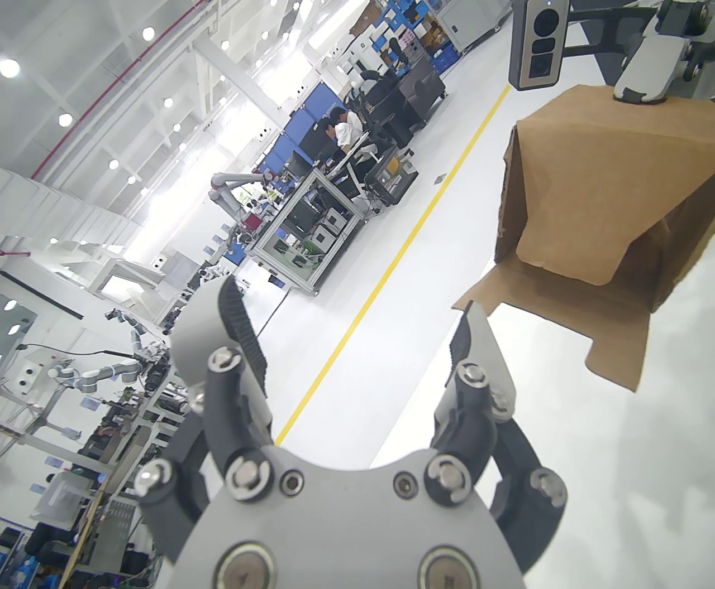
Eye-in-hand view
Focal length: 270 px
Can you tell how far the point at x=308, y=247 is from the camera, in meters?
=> Approximately 3.226 m.
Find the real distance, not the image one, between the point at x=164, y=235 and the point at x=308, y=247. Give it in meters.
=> They're about 7.112 m apart.
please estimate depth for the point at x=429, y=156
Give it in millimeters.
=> It's about 3075 mm away.
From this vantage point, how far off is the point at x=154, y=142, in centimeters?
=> Around 720.4 cm.
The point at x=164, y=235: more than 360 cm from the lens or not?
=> Yes
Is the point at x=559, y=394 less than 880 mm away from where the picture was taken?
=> Yes
